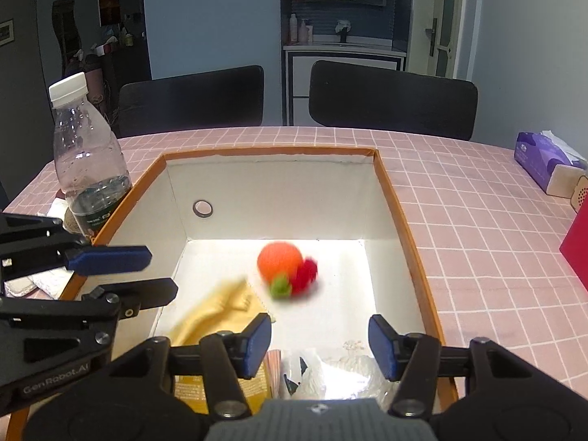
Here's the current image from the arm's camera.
If a list named the tissue box at (x=557, y=172) as the compact one and the crocheted orange ball as the bulky one, would the list contain an error?

yes

Claim one: the tissue box at (x=557, y=172) is longer than the crocheted orange ball. Claim two: the tissue box at (x=557, y=172) is shorter than the crocheted orange ball. Which one can be rejected, claim two or claim one?

claim two

